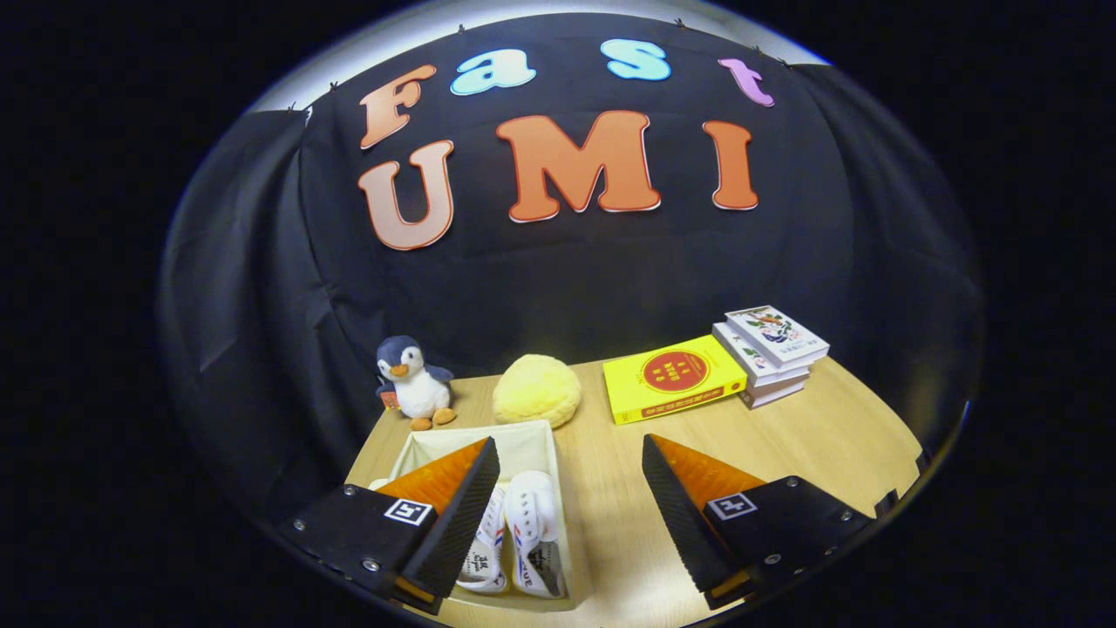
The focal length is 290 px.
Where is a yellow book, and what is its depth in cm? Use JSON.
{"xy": [664, 380], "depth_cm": 49.5}
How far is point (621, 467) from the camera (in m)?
0.380
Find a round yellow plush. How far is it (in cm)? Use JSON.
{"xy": [536, 393], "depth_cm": 44.9}
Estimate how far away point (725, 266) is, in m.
0.653
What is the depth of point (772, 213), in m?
0.580
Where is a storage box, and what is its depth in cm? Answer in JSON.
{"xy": [525, 439], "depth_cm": 29.4}
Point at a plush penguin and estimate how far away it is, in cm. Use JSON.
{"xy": [416, 378], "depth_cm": 49.8}
